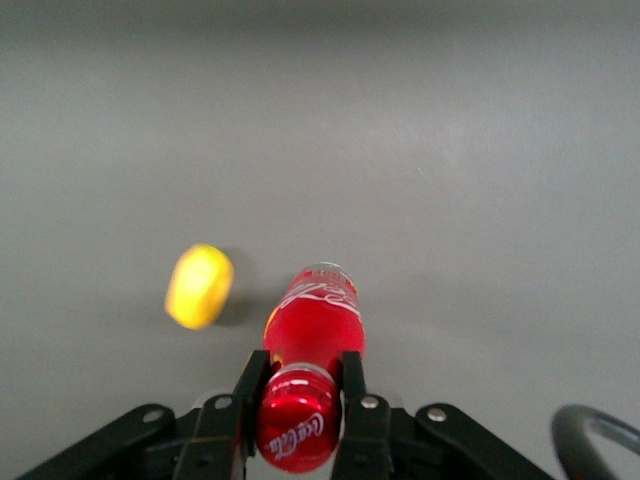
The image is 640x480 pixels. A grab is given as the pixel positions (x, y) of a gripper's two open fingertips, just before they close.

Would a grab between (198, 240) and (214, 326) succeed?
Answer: Yes

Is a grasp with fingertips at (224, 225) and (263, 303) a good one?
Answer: No

